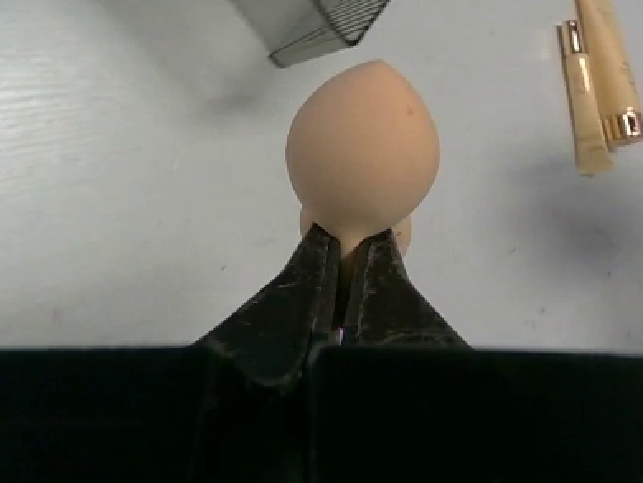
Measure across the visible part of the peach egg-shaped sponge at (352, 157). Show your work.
Real size ≈ 3.2 cm
Edge pixels: (295, 192), (429, 113)
Size in the image = √((429 - 295)² + (192 - 113)²) = 156 px
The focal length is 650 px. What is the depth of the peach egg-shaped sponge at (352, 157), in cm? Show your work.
Distance = focal length · real size / size in the image = 650 · 3.2 / 156 = 13.3 cm
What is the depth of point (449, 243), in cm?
41.5
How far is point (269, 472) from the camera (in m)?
0.06
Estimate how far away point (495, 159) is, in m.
0.46
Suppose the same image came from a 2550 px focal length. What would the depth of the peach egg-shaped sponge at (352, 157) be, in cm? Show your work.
Distance = focal length · real size / size in the image = 2550 · 3.2 / 156 = 52.3 cm
